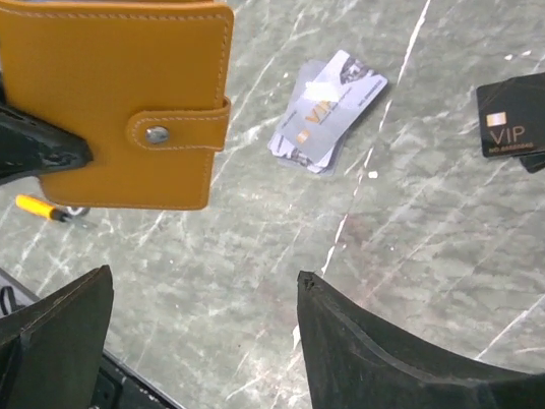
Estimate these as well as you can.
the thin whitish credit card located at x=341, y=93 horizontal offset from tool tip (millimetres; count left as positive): -107
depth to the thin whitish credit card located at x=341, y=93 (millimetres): 365
